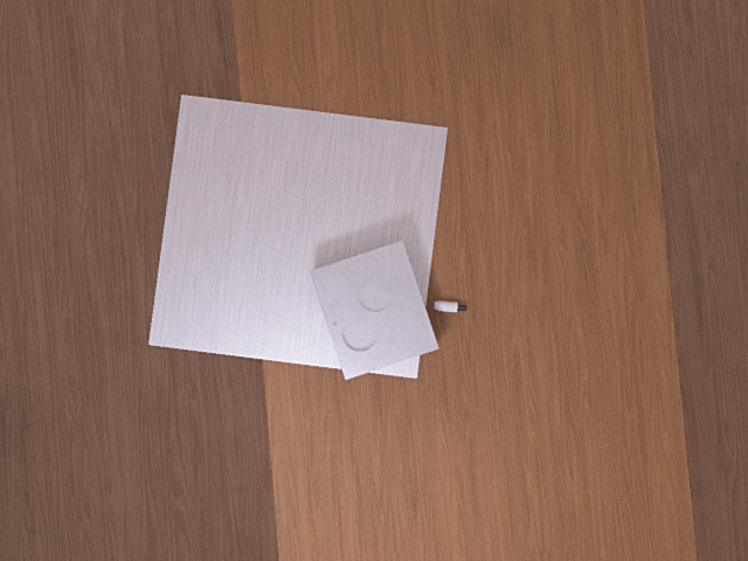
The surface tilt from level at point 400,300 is 1 degree.
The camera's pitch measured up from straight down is 2 degrees.
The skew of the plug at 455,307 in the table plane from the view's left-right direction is 5 degrees.
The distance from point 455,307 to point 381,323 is 11.3 centimetres.
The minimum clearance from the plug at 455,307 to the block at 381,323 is 1.5 centimetres.
